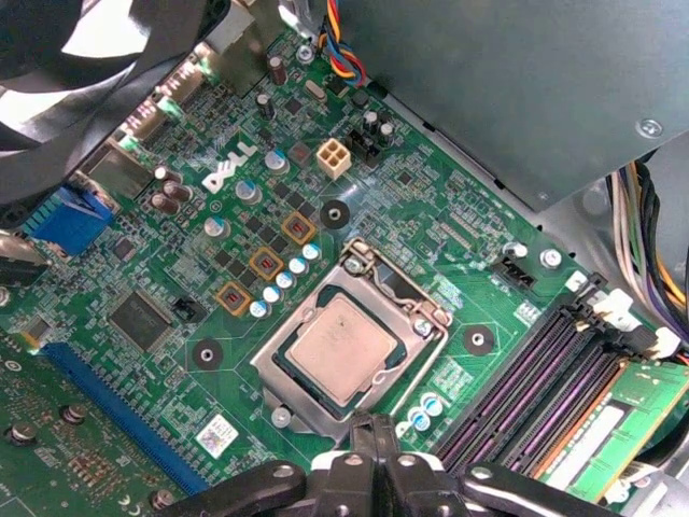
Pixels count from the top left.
### Which of the green motherboard at pixel (163,260) and the grey power supply box at pixel (517,87) is at the greater distance from the camera?
green motherboard

### I want to know how far the cpu at pixel (342,347) is from the camera. [cm] Roughly is fine.
16

### From the viewpoint of this shot, is the spot at pixel (634,438) under 30 centimeters away?
Yes.

